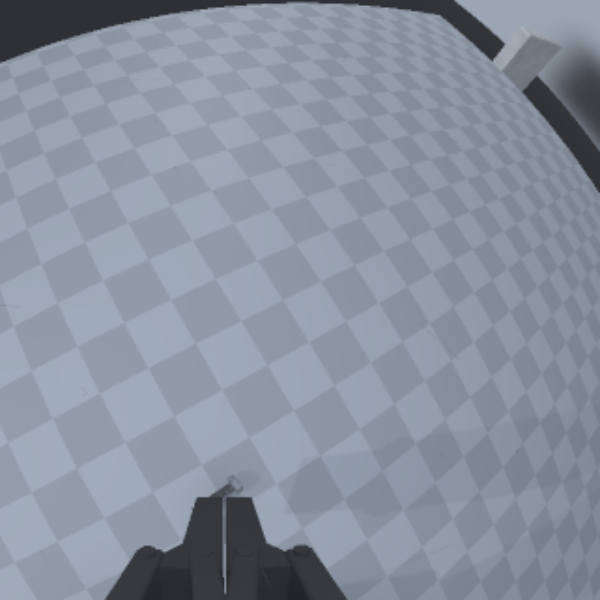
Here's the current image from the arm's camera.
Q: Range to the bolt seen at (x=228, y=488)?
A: Somewhere near 16.1 centimetres.
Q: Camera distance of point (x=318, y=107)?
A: Estimated at 29.0 centimetres.
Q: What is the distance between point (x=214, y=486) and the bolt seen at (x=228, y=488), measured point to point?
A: ~0.9 centimetres
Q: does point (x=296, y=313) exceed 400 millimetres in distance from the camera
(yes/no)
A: No.
